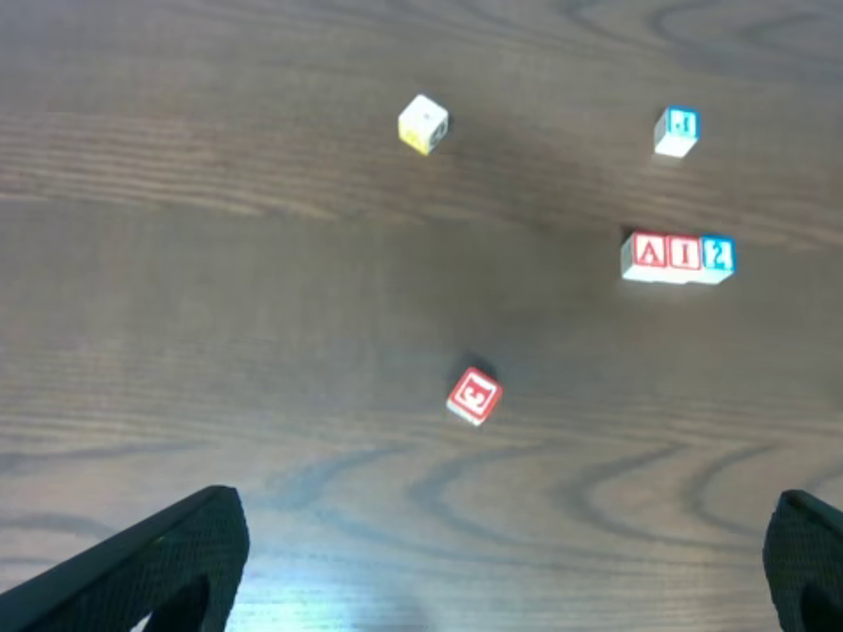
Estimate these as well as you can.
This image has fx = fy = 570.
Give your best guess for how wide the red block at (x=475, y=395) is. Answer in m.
0.032 meters, roughly.
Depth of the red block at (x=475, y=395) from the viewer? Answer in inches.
Around 16.3 inches.
